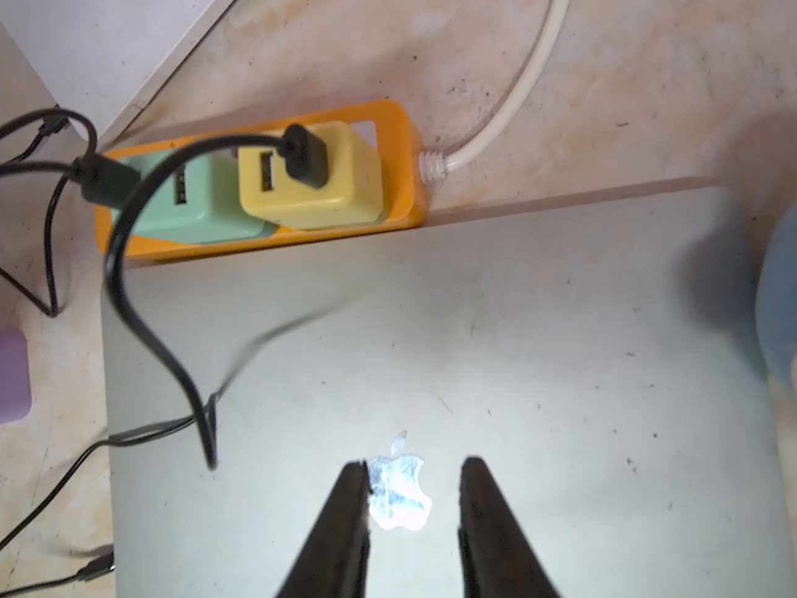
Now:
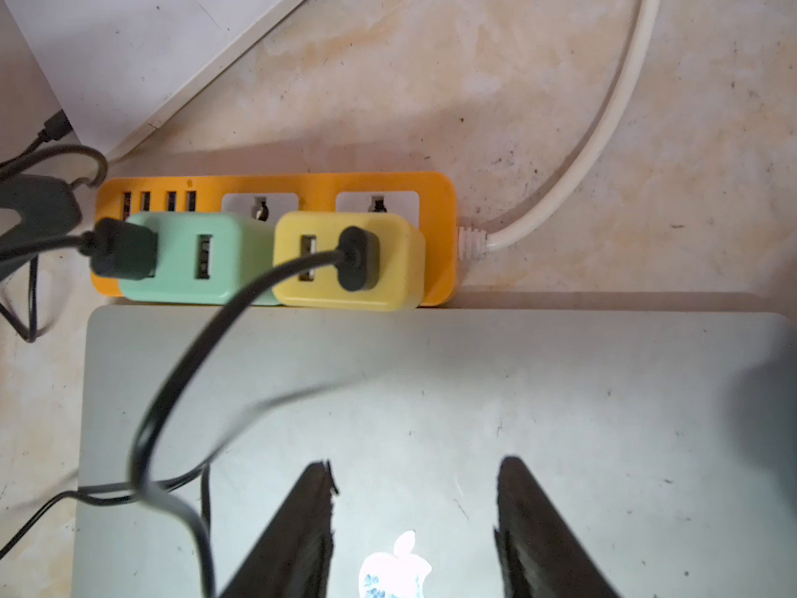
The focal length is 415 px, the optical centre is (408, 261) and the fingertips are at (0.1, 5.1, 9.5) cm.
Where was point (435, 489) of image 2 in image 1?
[420, 392]
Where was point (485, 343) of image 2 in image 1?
[452, 254]
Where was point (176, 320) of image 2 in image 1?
[175, 274]
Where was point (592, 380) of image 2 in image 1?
[551, 271]
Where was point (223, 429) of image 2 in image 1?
[228, 365]
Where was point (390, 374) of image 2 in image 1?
[371, 295]
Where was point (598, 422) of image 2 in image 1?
[561, 309]
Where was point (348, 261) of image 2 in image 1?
[289, 150]
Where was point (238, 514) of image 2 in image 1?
[249, 438]
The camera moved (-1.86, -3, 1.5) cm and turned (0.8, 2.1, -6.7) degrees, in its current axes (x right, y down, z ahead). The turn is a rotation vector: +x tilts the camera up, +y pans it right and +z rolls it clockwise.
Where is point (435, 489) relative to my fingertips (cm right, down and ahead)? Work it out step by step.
Match in image 1: (420, 392)
Lens distortion: small
Without the rotation = (420, 392) rotated by (-0.8, -2.1, 6.7) degrees = (389, 398)
Shift in y = 398 - 489 = -91 px
Pixels from centre = 398 - 261 = 137 px
Depth = (focal length * move down - pixels from centre * move ahead) / shift = (415 * (-3) - 137 * 1.5) / (-91) = (-1245 - 205.5) / (-91) = -1450.5 / (-91) = 15.9 cm
Right of the camera: about 1.0 cm
Down from the camera: about 8.2 cm
Offset = (right, down, depth) - fingertips = (1.0, 8.2, 15.9) - (0.1, 5.1, 9.5) = (0.9, 3.1, 6.4) cm
Between the fingers? no
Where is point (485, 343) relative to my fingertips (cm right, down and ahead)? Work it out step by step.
Match in image 1: (452, 254)
Lens distortion: small, but non-square pixels can throw off triangulation
Estimated depth: about 17.0 cm
Right of the camera: about 3.2 cm
Down from the camera: about 3.1 cm
Offset = (right, down, depth) - fingertips = (3.2, 3.1, 17.0) - (0.1, 5.1, 9.5) = (3.1, -2.0, 7.5) cm
Between the fingers? no
